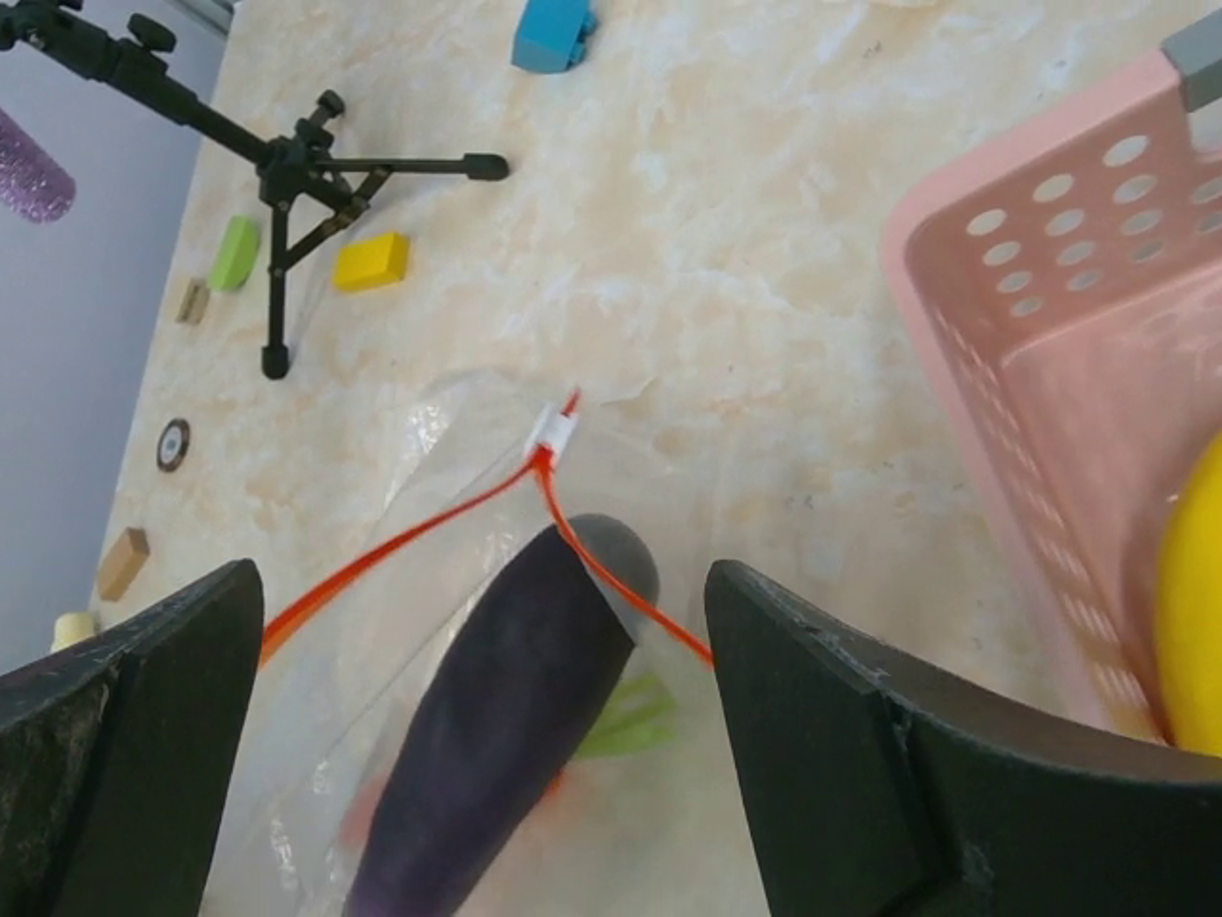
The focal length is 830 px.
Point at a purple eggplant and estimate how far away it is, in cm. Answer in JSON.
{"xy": [543, 648], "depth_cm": 24.5}
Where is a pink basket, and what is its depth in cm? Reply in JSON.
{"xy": [1098, 253], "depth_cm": 21.3}
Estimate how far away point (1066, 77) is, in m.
0.26
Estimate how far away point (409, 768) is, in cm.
26.1
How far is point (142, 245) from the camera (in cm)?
71.1
